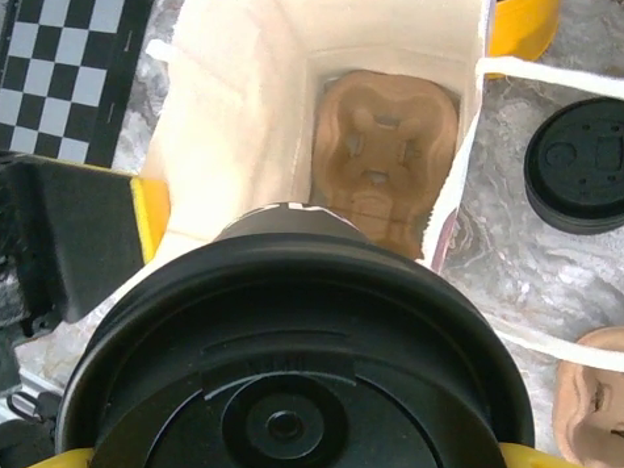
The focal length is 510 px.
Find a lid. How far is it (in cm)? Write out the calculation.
Position in the image: (598, 159)
Endpoints: (598, 99), (598, 232)
Size in pixels = 232 - 99 = 133 px
Actual size ≈ 8.9 cm
Depth = focal length · actual size / size in pixels = 510 · 8.9 / 133 = 34.1 cm
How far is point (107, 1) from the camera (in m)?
0.547
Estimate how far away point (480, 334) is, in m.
0.083
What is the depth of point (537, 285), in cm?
40.8
